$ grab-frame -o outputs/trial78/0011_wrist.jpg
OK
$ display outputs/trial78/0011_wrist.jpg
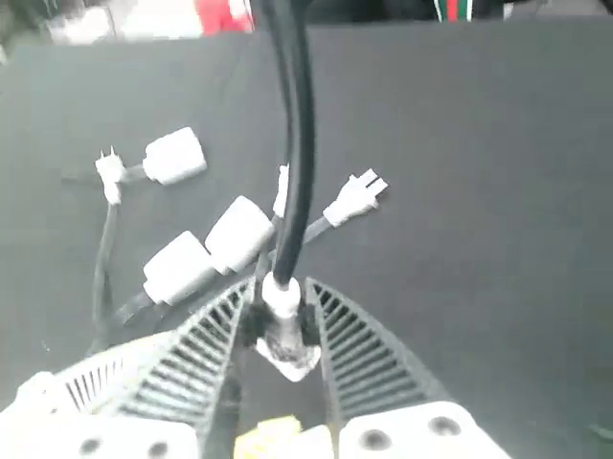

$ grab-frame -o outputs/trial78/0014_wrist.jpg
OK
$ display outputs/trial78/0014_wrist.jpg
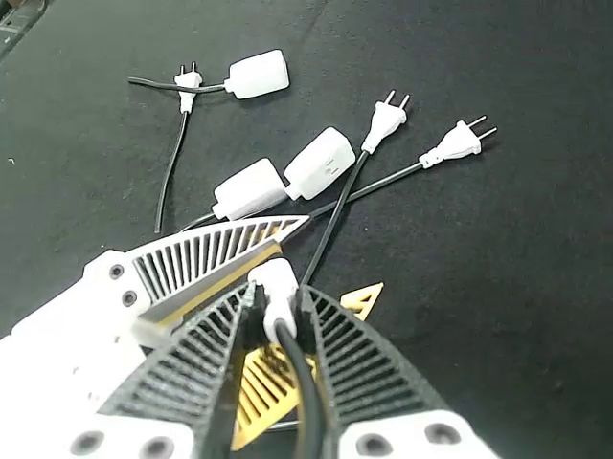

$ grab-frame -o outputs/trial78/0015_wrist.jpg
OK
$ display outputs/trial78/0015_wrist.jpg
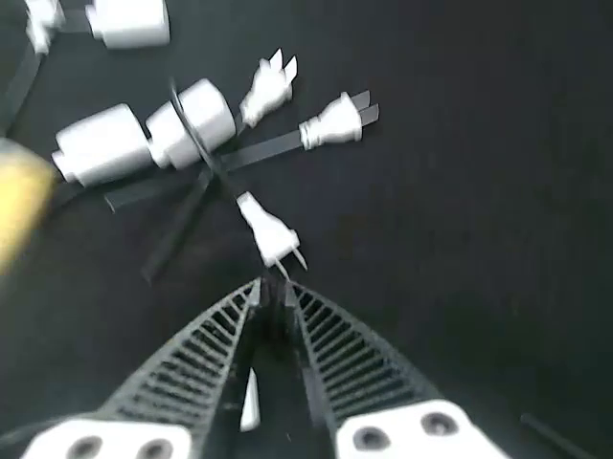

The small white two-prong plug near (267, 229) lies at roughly two hundred fifty-eight millimetres from the camera.
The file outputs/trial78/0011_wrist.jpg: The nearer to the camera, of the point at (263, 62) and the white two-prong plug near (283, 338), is the white two-prong plug near (283, 338).
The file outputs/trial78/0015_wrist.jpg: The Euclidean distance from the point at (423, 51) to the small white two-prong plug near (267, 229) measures one hundred seventy-four millimetres.
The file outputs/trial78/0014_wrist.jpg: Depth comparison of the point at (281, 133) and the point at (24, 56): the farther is the point at (24, 56).
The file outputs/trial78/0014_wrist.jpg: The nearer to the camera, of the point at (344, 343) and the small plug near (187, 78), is the point at (344, 343).
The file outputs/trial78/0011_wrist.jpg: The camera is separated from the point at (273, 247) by three hundred forty-six millimetres.
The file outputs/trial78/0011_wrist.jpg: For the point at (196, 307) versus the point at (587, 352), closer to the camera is the point at (587, 352).
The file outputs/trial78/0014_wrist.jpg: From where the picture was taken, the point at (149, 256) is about one hundred seventy millimetres away.
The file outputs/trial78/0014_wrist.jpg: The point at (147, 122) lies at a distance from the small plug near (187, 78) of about fifty-three millimetres.
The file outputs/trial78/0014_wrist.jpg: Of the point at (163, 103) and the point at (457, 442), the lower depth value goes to the point at (457, 442).
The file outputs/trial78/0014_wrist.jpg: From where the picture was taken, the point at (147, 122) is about three hundred ninety millimetres away.
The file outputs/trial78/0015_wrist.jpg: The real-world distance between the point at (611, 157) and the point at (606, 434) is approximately one hundred sixty-three millimetres.
